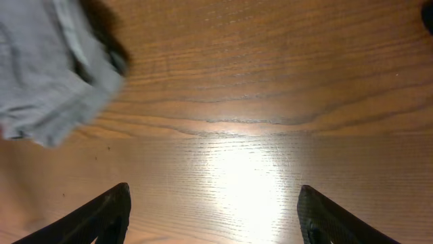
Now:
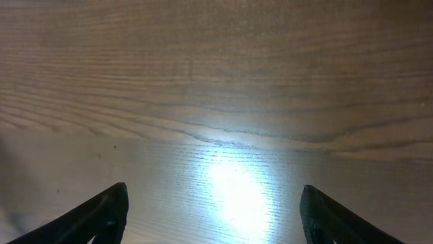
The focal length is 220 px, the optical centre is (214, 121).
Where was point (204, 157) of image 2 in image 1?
[192, 150]
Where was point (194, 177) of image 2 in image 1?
[185, 170]
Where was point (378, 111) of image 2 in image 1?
[353, 86]
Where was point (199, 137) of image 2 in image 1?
[185, 130]
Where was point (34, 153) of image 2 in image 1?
[36, 162]
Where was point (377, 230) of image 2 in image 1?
on the gripper
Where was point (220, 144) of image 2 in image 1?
[205, 135]
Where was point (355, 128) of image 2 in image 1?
[333, 106]
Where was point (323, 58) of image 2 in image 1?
[292, 39]
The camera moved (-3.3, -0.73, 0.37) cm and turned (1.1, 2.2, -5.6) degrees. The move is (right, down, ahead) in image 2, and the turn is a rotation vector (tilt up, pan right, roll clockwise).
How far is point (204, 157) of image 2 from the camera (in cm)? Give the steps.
In image 1: (192, 150)
Lens distortion: small
Without the rotation = (192, 150) rotated by (-1.1, -2.2, 5.6) degrees = (180, 152)
Parallax in x = 180 - 204 = -24 px
Pixels from centre = 180 - 214 = -34 px
Depth = (focal length * move right - pixels from centre * move ahead) / parallax = (220 * (-3.3) - (-34) * 0.37) / (-24) = (-726 - (-12.58)) / (-24) = -713.42 / (-24) = 29.7 cm
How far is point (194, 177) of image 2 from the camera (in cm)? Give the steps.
In image 1: (185, 170)
Lens distortion: small
Without the rotation = (185, 170) rotated by (-1.1, -2.2, 5.6) degrees = (171, 171)
Parallax in x = 171 - 194 = -23 px
Pixels from centre = 171 - 214 = -43 px
Depth = (focal length * move right - pixels from centre * move ahead) / parallax = (220 * (-3.3) - (-43) * 0.37) / (-23) = (-726 - (-15.91)) / (-23) = -710.09 / (-23) = 30.9 cm
